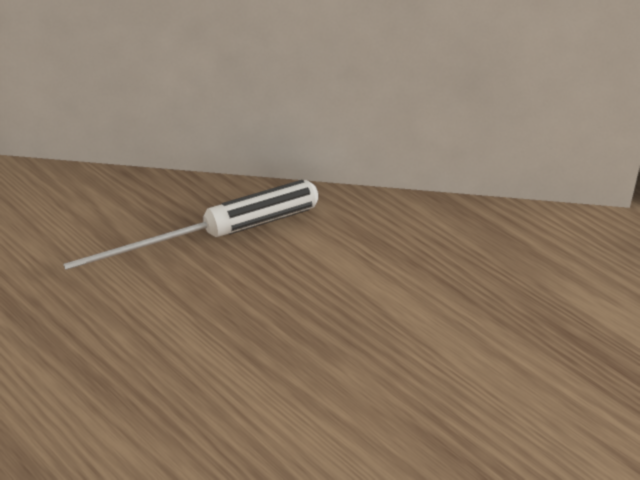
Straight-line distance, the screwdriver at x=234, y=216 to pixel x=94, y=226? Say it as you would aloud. seven centimetres
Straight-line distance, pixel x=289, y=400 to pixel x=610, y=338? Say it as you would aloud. fifteen centimetres
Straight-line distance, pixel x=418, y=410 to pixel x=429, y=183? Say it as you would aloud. fifteen centimetres
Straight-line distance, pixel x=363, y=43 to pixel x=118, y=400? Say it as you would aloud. twenty centimetres
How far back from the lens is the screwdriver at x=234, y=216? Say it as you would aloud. fifty-one centimetres
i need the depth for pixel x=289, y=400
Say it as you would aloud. forty-four centimetres
